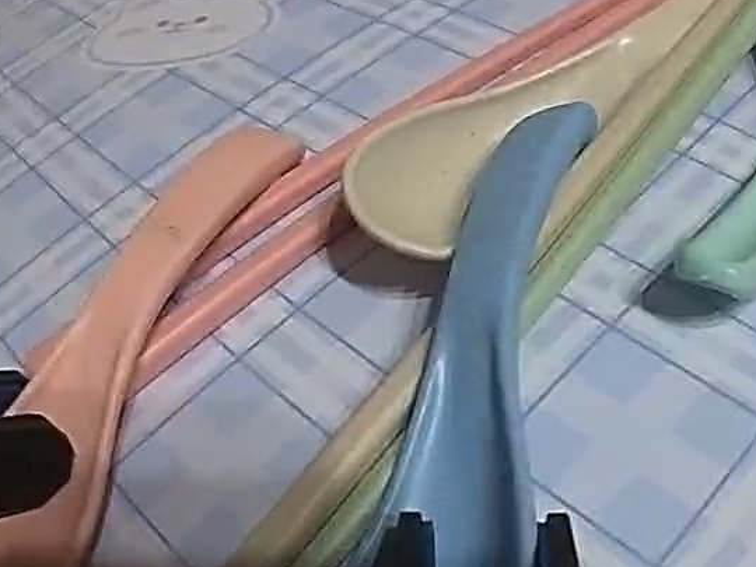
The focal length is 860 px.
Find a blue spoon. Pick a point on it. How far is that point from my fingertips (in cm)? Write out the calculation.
Where the fingertips would meet: pixel (484, 555), depth ≈ 12.9 cm
Blue spoon: pixel (464, 464), depth ≈ 13.4 cm
Ahead = object depth − fingertip depth = 13.4 − 12.9 = 0.5 cm
Right of the fingertips ≈ -0.3 cm
Down from the fingertips ≈ -1.4 cm
Distance = √(ahead² + right² + down²) = √(0.5² + (-0.3)² + (-1.4)²) = 1.5 cm
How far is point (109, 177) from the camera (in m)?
0.21
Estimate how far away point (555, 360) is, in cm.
15.7
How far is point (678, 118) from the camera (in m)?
0.18
